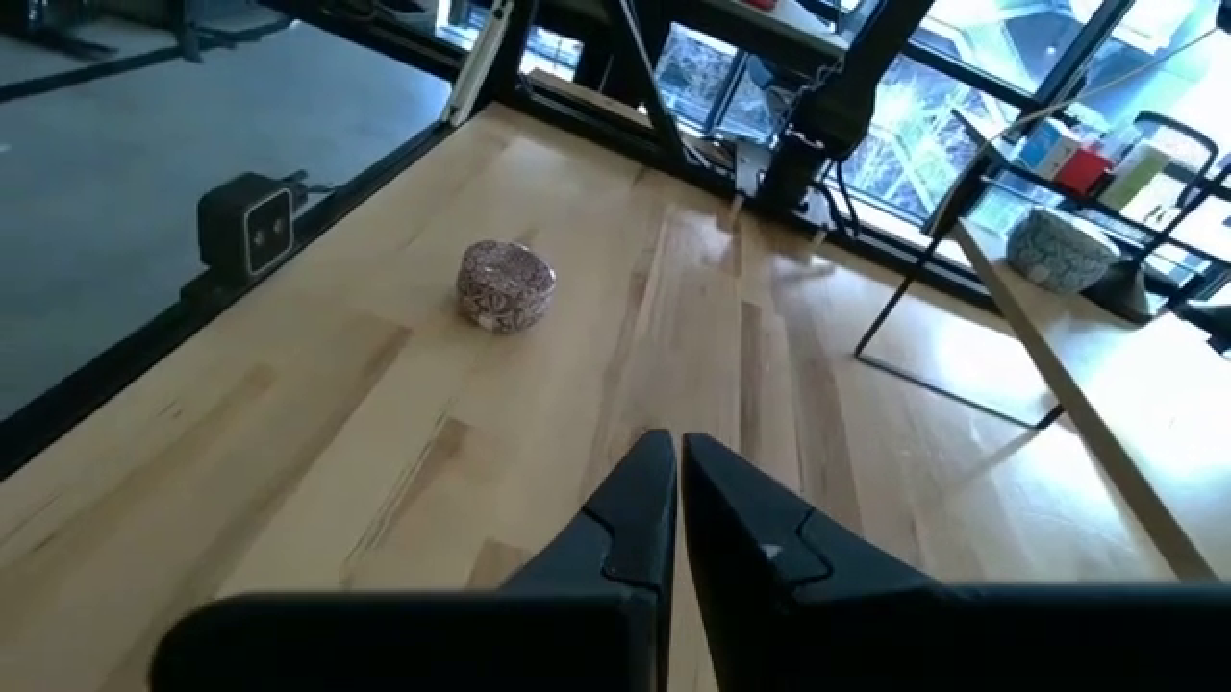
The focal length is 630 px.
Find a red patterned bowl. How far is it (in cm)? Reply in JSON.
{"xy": [506, 277], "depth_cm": 40.9}
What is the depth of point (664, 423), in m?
0.418
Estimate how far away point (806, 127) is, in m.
0.698
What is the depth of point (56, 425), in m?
0.274
